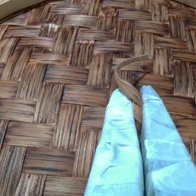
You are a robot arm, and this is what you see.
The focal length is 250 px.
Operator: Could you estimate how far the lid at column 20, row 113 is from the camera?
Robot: Along the camera's viewing axis, the lid at column 20, row 113 is 0.147 m out.
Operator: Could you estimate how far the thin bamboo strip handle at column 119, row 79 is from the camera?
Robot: Along the camera's viewing axis, the thin bamboo strip handle at column 119, row 79 is 0.144 m out.
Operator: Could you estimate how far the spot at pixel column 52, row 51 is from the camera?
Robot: Along the camera's viewing axis, the spot at pixel column 52, row 51 is 0.167 m out.
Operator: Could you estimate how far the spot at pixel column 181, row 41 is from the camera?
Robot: Along the camera's viewing axis, the spot at pixel column 181, row 41 is 0.174 m out.
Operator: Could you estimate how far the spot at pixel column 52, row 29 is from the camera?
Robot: Along the camera's viewing axis, the spot at pixel column 52, row 29 is 0.176 m out.
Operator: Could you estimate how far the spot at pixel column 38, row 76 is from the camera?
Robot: Along the camera's viewing axis, the spot at pixel column 38, row 76 is 0.158 m out.
